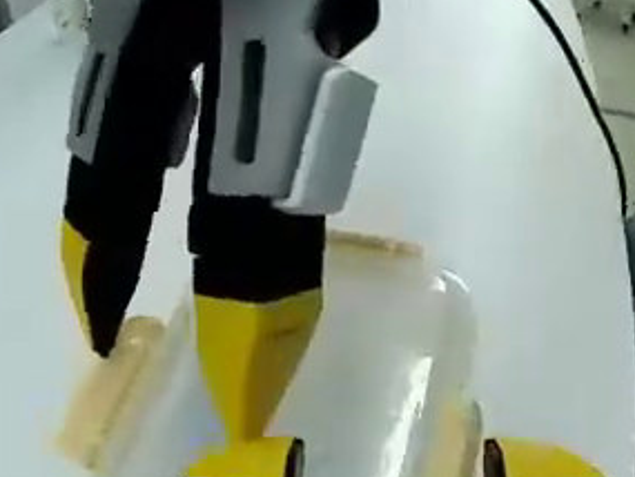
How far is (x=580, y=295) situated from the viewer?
0.763ft

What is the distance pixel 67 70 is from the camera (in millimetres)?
559

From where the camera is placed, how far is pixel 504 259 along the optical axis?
25.8 centimetres

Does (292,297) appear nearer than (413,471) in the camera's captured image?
Yes

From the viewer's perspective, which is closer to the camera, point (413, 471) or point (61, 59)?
point (413, 471)

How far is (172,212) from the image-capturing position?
0.321m

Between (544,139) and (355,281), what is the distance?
198mm

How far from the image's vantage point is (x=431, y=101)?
0.384 meters

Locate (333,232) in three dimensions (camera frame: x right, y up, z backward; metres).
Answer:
(0.009, 0.003, -0.289)

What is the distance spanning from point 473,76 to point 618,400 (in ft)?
1.054

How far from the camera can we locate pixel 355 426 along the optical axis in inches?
8.02

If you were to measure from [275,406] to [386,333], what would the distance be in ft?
0.423

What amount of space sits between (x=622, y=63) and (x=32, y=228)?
264.1cm

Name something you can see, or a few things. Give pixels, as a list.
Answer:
- clear plastic food container (335, 429)

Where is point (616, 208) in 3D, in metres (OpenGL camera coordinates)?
(0.201, 0.019, -0.273)

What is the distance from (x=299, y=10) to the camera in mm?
88

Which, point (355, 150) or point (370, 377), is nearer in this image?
point (355, 150)

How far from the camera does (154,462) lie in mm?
200
